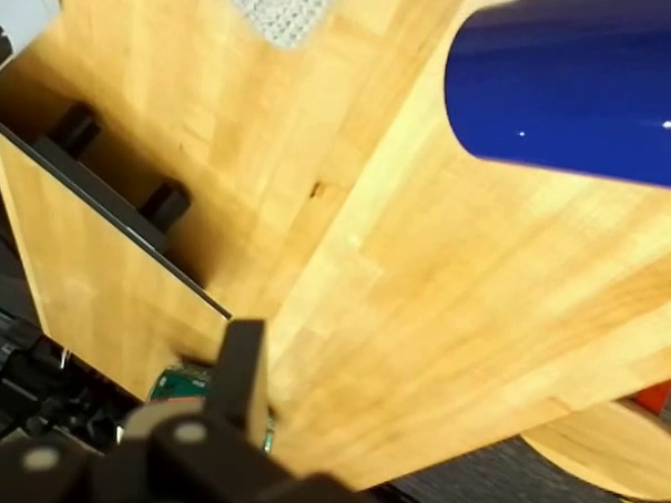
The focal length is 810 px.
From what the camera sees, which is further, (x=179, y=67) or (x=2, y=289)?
(x=2, y=289)

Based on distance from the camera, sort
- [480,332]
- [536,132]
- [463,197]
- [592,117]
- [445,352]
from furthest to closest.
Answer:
[445,352] > [480,332] > [463,197] > [536,132] > [592,117]

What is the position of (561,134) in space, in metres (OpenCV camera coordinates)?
(0.082, -0.042, 0.295)

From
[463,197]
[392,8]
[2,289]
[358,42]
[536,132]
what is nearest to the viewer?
[536,132]

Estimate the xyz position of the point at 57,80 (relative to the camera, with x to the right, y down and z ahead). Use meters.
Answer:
(-0.228, -0.140, 0.671)

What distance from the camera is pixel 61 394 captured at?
224.83 inches

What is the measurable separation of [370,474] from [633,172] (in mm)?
877

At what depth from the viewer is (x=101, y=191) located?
0.66 m

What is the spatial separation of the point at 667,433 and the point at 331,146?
880mm

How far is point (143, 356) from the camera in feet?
4.17

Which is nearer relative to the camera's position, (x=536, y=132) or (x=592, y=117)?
(x=592, y=117)

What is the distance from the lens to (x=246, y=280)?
78.9 centimetres

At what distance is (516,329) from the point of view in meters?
0.57

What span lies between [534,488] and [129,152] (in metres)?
3.31

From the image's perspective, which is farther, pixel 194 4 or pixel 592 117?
pixel 194 4

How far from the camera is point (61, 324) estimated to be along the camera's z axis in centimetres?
142.9

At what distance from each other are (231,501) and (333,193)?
475 mm

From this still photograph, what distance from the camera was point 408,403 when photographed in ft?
2.62

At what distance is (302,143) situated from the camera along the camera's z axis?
0.54m

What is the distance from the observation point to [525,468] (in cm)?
348.4

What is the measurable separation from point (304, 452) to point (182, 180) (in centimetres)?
64.3

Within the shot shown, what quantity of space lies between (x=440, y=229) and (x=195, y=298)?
45.7cm

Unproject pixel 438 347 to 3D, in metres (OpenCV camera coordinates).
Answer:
(0.084, 0.078, 0.659)
